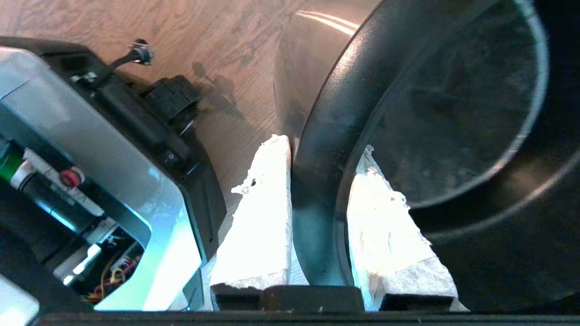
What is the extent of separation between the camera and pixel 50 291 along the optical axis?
291mm

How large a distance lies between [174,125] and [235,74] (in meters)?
0.149

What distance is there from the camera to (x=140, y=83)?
0.568 m

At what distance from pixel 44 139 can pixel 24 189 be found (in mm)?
75

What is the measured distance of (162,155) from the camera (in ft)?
1.273

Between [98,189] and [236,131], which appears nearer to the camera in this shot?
[98,189]

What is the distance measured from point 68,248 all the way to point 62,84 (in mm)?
206

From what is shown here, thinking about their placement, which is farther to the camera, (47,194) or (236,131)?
(236,131)

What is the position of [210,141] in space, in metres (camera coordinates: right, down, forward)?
(-0.168, -0.048, 0.611)

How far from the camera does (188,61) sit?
21.53 inches

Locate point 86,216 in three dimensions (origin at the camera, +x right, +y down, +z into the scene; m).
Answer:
(-0.296, 0.076, 0.420)

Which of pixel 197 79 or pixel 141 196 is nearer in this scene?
pixel 141 196

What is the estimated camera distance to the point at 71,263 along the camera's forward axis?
36.2 cm

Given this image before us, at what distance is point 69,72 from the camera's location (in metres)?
0.355

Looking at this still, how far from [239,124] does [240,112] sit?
23 mm

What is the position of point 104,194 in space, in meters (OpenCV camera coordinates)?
(-0.258, 0.041, 0.401)

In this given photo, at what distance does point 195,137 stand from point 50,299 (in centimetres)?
37.2

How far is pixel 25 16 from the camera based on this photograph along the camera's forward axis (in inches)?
22.67

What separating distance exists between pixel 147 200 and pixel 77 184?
0.098 meters

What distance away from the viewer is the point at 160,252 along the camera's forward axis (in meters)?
0.433

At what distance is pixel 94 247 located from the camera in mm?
425
